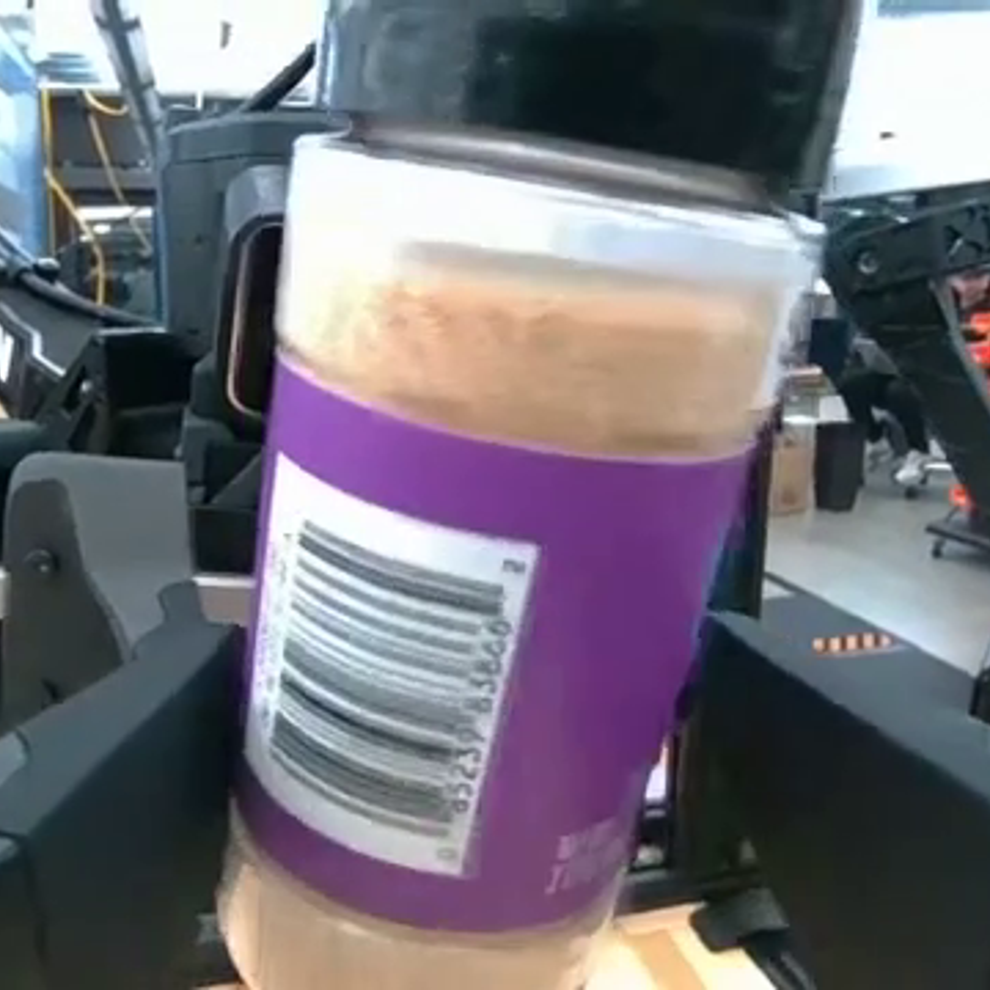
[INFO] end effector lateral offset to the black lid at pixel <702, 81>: right: 1.1 centimeters
